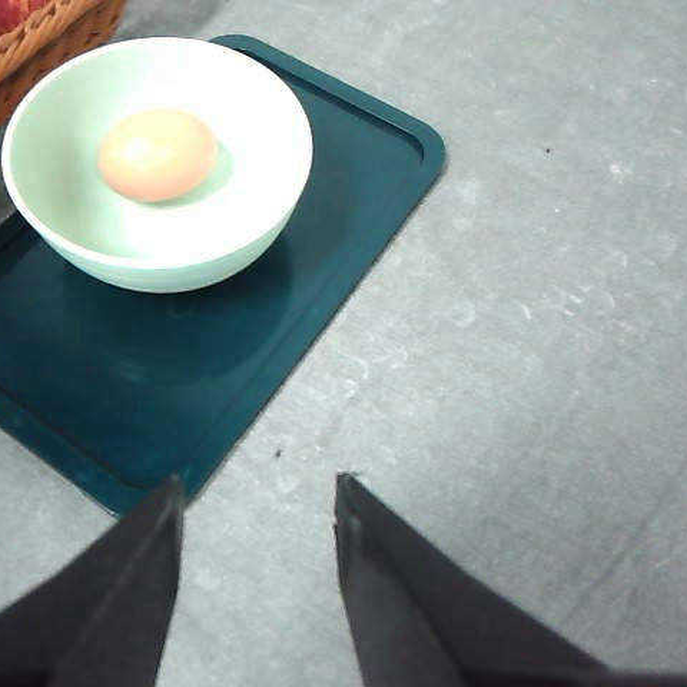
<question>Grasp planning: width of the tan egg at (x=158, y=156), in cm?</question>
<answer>5.9 centimetres</answer>
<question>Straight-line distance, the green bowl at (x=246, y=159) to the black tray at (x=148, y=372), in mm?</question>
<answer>118 millimetres</answer>
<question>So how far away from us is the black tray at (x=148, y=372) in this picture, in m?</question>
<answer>0.298 metres</answer>
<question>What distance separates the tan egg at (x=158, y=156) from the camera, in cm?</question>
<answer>30.7 centimetres</answer>
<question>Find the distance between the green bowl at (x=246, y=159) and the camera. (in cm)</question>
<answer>32.4 centimetres</answer>
